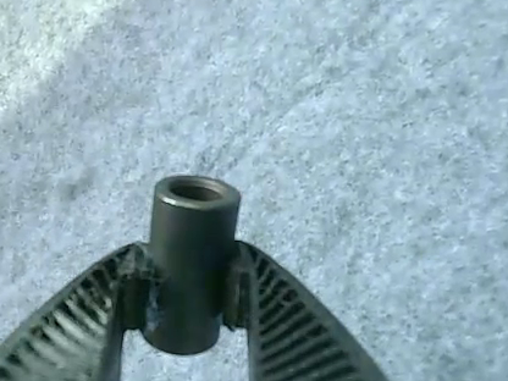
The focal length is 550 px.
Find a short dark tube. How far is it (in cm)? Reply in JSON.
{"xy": [193, 247], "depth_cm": 10.4}
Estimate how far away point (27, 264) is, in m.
0.211
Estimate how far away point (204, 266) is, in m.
0.105
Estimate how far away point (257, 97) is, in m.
0.191
